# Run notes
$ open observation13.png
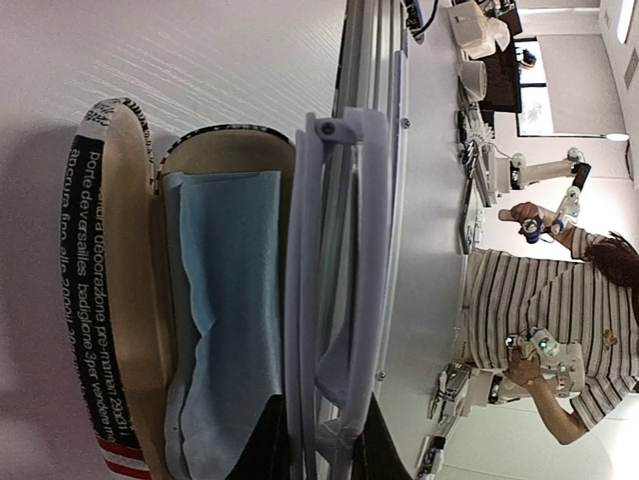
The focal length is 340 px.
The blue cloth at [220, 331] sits 13 cm from the camera.
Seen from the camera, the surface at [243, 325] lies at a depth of 13 cm.
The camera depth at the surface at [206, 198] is 12 cm.
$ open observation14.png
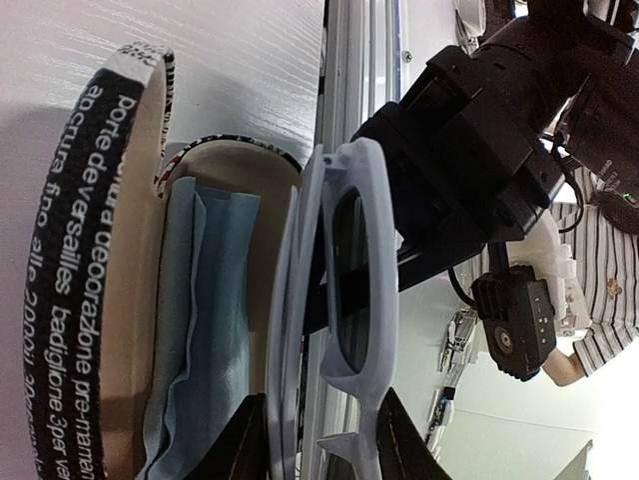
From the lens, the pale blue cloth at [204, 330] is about 10 cm away.
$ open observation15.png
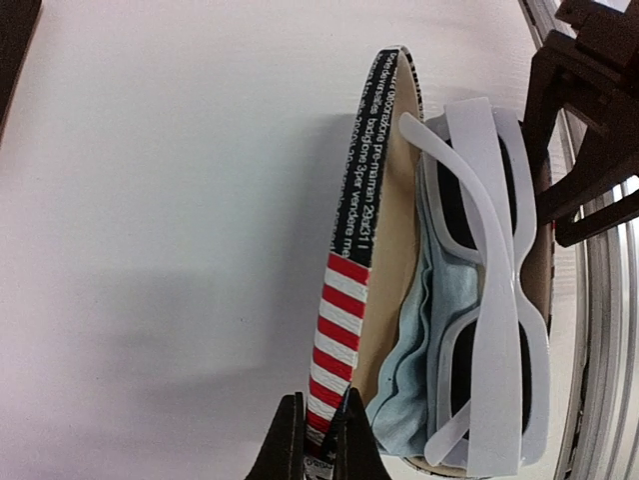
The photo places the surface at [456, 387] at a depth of 11 cm.
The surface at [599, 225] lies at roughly 13 cm from the camera.
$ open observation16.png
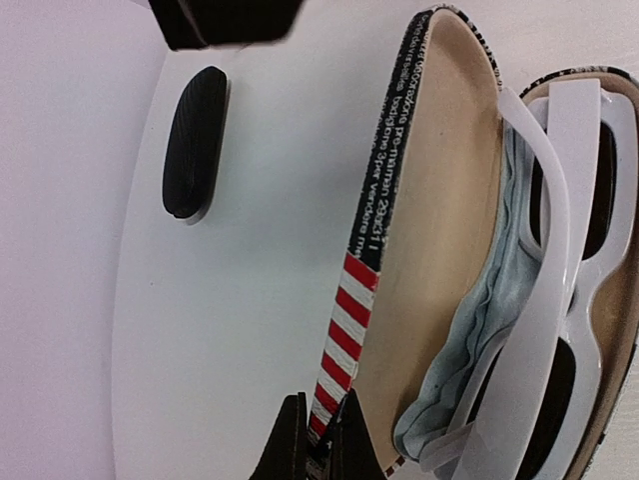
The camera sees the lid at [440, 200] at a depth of 11 cm.
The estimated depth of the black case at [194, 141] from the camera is 29 cm.
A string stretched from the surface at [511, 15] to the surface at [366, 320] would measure 17 cm.
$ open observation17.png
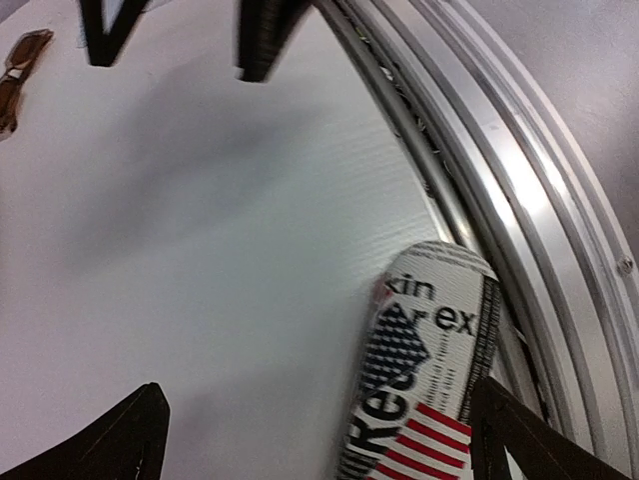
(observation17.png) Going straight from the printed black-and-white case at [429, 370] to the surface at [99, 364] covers 19 cm.
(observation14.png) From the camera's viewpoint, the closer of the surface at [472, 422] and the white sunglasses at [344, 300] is the white sunglasses at [344, 300].
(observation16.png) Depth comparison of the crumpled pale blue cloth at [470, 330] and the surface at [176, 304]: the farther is the surface at [176, 304].
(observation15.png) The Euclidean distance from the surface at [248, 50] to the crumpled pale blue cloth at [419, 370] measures 18 cm.
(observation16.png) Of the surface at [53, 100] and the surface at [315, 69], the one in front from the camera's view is the surface at [315, 69].
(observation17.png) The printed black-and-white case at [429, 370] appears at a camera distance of 13 cm.
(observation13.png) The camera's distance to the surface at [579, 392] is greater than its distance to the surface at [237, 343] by 51 cm.
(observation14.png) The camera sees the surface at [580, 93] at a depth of 12 cm.
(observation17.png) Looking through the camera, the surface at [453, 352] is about 13 cm away.
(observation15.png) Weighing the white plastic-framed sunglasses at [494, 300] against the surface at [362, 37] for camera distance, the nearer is the white plastic-framed sunglasses at [494, 300].
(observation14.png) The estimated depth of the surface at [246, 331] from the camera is 11 cm.
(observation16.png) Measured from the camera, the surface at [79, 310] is 48 cm away.
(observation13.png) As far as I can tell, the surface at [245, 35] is 16 cm from the camera.
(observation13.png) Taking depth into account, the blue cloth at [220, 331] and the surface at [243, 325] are 1 cm apart.
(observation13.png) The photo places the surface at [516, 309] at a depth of 78 cm.
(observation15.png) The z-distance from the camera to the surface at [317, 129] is 16 cm.
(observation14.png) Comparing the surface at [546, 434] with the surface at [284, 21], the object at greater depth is the surface at [546, 434].
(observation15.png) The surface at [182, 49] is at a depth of 17 cm.
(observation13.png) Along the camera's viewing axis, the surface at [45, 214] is 9 cm out.
